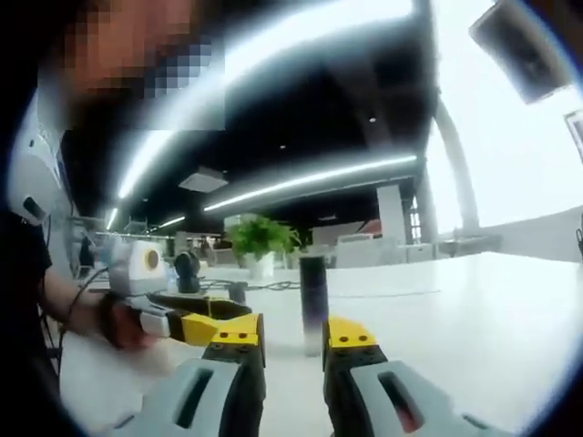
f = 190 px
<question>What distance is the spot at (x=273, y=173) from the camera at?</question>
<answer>The depth is 4212 millimeters.</answer>
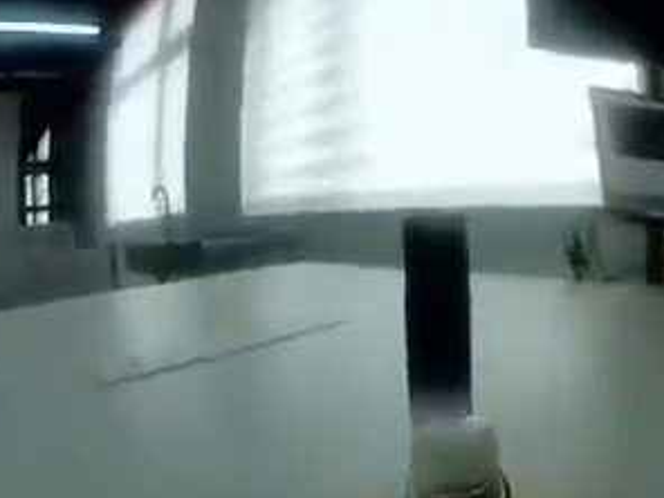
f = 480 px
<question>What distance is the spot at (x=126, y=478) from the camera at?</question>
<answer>The depth is 244 millimeters.</answer>
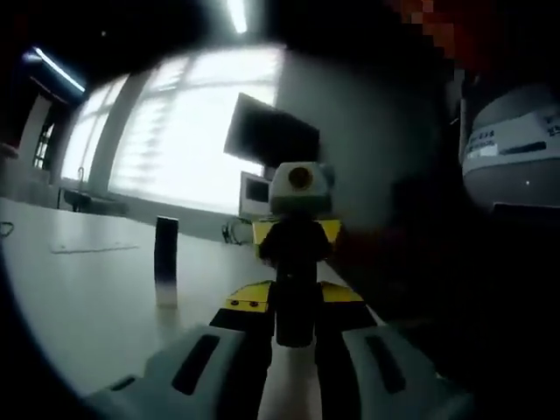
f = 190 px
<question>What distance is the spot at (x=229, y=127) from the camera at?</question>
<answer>The depth is 878 millimeters.</answer>
